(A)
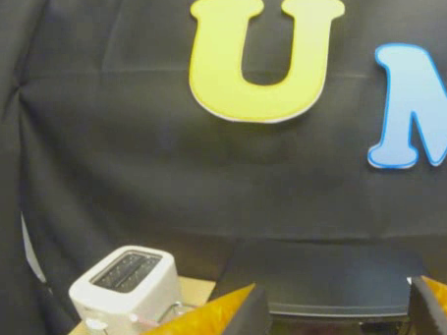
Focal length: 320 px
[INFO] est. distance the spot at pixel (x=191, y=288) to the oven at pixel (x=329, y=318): 46.8cm
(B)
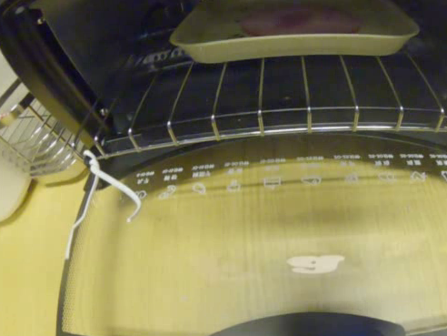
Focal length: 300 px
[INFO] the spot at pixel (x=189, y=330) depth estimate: 14.9cm
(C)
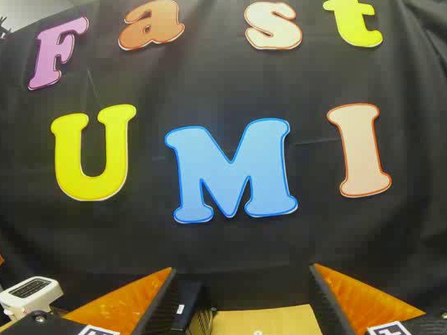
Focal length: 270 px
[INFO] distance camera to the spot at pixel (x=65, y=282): 73.4cm
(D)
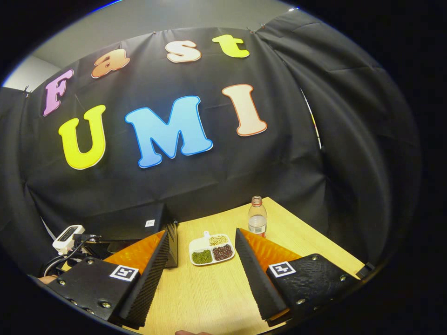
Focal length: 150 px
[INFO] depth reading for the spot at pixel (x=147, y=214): 46.6cm
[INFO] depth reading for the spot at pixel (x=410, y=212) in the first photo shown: 60.6cm
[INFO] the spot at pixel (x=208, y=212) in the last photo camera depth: 72.3cm
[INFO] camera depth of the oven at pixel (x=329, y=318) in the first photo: 34.2cm
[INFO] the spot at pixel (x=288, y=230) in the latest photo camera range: 49.7cm
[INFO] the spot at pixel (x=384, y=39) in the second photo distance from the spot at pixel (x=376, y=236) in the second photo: 14.0cm
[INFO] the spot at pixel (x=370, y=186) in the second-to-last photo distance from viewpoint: 69.9cm
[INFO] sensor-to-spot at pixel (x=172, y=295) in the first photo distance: 54.5cm
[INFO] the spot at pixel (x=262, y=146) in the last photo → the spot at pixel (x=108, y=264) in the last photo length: 76.5cm
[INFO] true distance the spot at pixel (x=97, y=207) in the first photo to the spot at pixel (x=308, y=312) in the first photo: 63.1cm
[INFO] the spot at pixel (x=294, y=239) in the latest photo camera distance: 43.4cm
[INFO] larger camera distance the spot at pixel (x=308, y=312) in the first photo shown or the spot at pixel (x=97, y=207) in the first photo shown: the spot at pixel (x=97, y=207) in the first photo shown
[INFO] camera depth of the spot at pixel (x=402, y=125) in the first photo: 58.0cm
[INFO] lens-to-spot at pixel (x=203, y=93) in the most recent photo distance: 63.5cm
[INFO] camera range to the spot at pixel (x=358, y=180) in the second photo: 17.7cm
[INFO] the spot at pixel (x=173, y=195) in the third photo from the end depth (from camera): 21.1cm
